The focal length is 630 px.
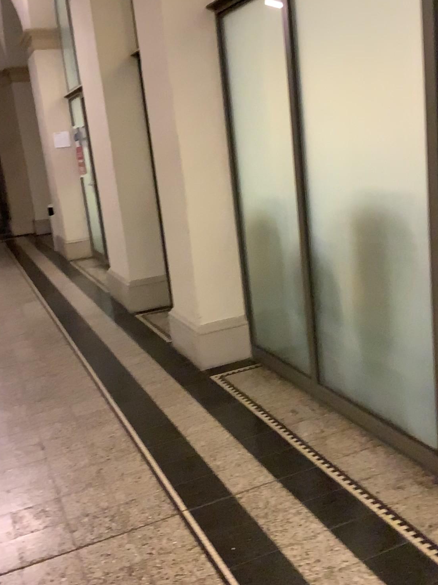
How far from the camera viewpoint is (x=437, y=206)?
2.26 meters

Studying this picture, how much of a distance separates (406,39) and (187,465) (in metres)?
1.99

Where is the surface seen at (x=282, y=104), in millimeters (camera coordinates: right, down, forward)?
(321, -947, 3159)

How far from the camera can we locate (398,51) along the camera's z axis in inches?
91.9

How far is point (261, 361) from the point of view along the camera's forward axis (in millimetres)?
4111

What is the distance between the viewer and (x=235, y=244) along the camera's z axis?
13.4 feet

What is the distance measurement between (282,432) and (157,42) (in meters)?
2.37

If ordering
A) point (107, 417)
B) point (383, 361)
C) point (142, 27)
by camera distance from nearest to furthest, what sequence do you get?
point (383, 361) < point (107, 417) < point (142, 27)

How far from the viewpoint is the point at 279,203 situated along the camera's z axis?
3491 millimetres

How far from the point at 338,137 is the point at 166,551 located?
1857 mm

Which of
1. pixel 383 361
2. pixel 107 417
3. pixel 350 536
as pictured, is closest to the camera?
pixel 350 536

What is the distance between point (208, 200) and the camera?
3906 mm

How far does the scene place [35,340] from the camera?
5.02m

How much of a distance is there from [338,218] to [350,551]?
1.46 meters

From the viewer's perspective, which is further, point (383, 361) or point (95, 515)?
point (383, 361)

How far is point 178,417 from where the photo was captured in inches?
134

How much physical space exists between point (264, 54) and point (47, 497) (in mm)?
2419

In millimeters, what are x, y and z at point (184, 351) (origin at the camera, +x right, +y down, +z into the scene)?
(-226, 388, 4157)

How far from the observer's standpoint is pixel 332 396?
11.0 ft

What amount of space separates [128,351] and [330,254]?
1.97 m

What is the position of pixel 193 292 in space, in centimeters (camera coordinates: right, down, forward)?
(-16, 0, 403)

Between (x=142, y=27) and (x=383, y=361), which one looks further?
(x=142, y=27)

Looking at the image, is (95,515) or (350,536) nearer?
(350,536)
